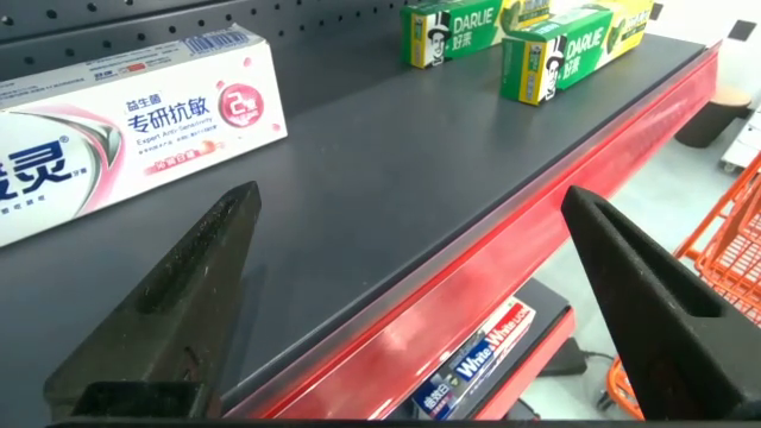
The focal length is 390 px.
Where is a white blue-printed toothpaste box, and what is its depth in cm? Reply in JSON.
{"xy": [120, 123], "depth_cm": 21.2}
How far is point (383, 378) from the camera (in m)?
0.180
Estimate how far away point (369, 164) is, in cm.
22.5
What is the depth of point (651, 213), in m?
1.540
